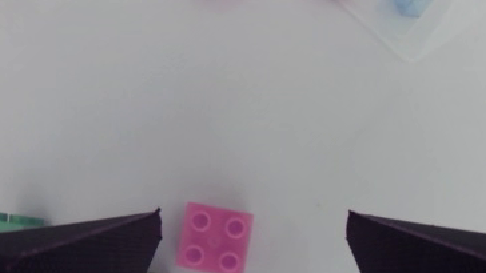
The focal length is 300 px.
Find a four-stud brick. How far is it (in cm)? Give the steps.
Pixel: (214, 239)
Opposite edges: (181, 233), (248, 247)
Size in pixels = sqrt((248 - 181)^2 + (247 - 233)^2) = 68 px
True size ≈ 3.1 cm
Distance = focal length * true size / size in pixels = 300 * 3.1 / 68 = 13.7 cm
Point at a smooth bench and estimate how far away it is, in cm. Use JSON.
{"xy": [445, 117], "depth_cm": 19.0}
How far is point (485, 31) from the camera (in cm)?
23.1
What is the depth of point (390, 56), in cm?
19.8
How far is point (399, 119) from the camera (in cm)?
18.4
